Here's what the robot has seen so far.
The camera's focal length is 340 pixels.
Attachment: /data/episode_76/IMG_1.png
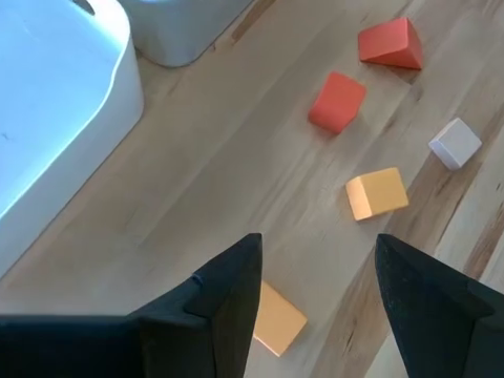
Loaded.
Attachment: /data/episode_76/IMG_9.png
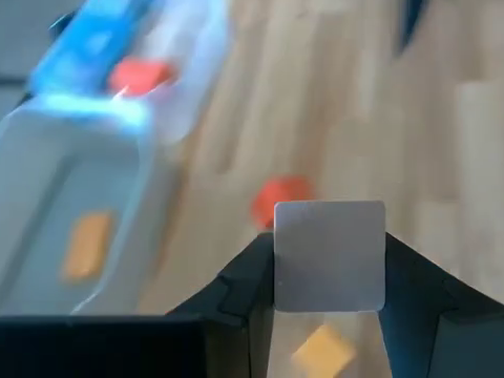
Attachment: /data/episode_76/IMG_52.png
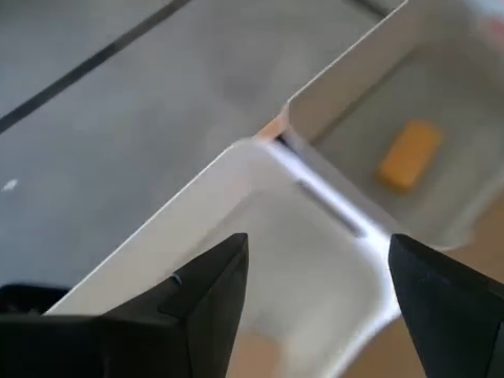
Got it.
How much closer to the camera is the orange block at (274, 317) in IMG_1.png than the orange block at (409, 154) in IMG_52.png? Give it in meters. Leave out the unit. 0.060
